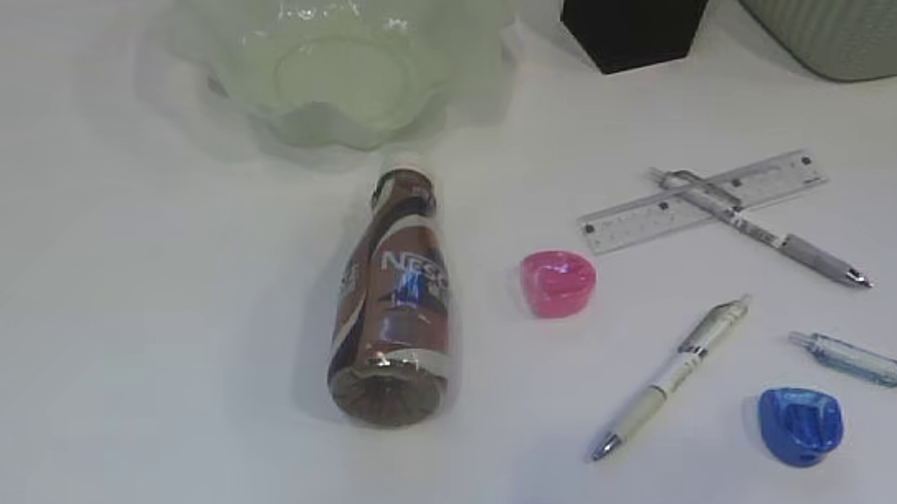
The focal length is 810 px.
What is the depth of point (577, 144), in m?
0.54
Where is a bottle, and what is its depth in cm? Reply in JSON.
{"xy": [390, 367], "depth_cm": 37.2}
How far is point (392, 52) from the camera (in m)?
0.58
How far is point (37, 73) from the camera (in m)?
0.54
